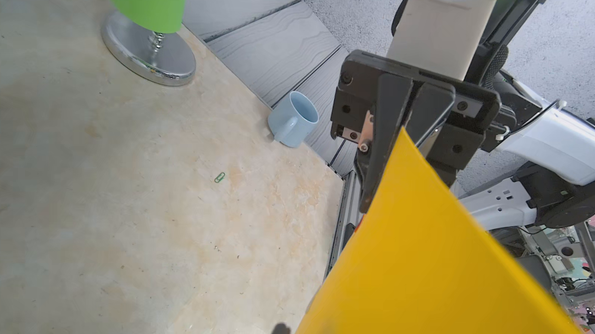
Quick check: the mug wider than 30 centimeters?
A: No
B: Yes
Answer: A
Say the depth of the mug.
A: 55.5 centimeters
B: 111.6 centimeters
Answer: A
